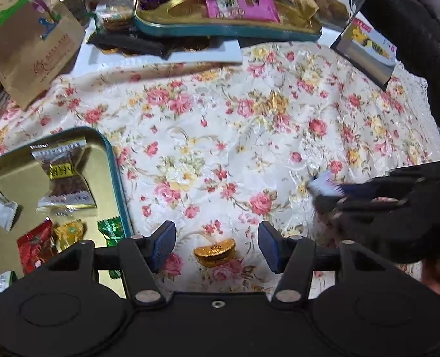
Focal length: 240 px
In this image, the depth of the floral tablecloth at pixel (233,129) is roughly 10.2 inches.
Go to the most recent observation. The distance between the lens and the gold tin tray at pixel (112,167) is 8.0 inches.
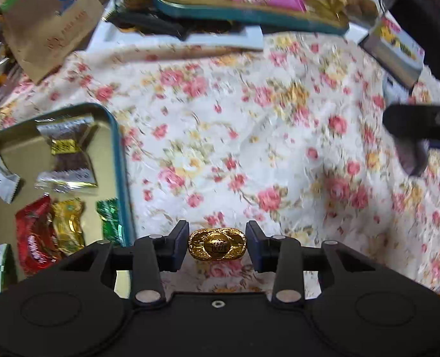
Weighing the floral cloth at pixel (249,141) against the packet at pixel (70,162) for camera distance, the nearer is the packet.
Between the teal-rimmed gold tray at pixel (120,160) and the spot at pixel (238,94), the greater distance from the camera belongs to the spot at pixel (238,94).
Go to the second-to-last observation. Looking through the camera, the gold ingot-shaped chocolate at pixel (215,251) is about 7.9 inches away.
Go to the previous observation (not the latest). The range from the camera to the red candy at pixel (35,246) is 6.5 inches.
